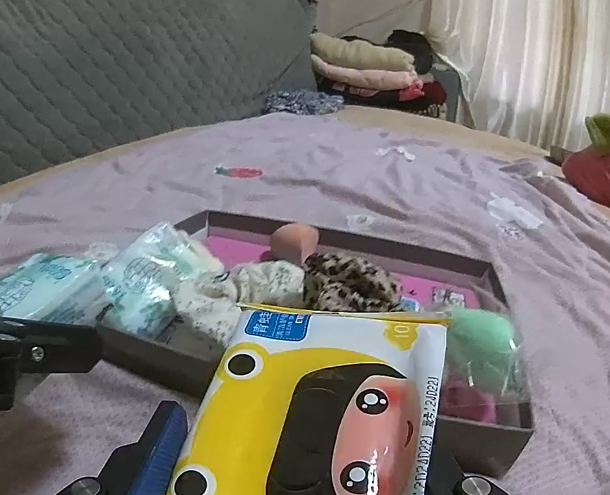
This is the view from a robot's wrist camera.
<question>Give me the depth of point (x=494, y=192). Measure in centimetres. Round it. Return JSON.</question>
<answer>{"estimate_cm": 63}</answer>
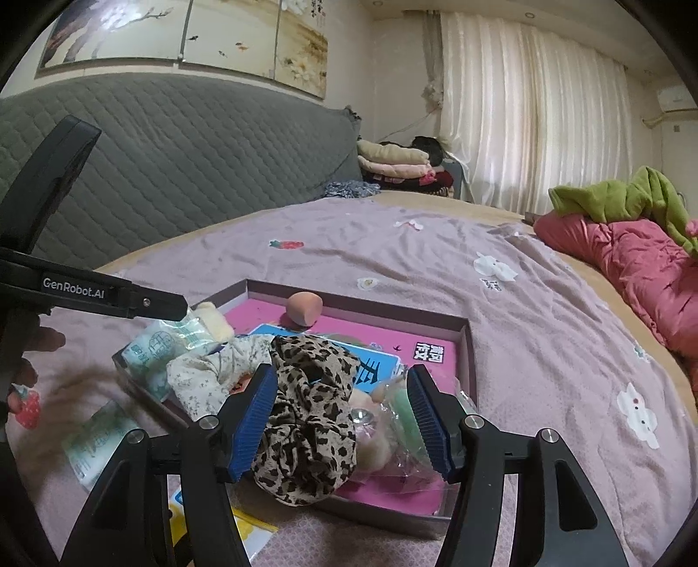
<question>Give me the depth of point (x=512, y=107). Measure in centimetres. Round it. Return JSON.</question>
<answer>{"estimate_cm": 170}</answer>
